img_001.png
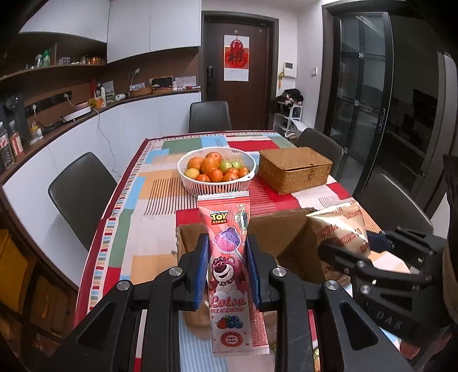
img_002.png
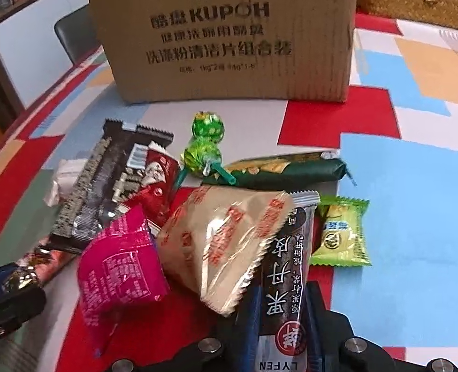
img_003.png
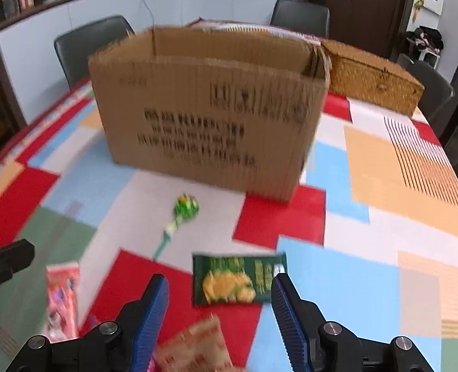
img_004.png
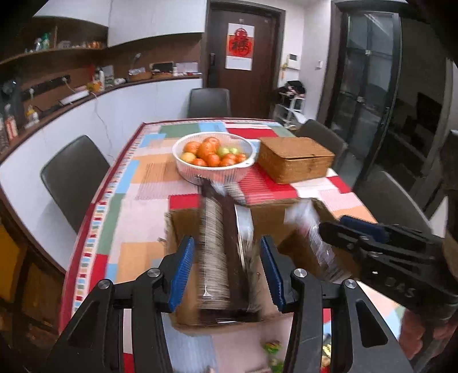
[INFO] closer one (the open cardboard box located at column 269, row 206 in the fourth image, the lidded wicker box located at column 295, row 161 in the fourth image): The open cardboard box
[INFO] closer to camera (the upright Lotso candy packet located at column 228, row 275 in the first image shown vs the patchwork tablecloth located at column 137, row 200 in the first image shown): The upright Lotso candy packet
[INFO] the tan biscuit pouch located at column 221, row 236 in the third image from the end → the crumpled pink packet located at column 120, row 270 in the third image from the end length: 50 mm
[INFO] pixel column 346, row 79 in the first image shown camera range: 1130 mm
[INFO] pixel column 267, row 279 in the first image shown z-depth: 78 mm
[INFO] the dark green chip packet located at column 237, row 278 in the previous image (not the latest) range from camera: 212 mm
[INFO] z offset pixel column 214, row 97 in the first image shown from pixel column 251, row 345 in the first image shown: 1961 mm
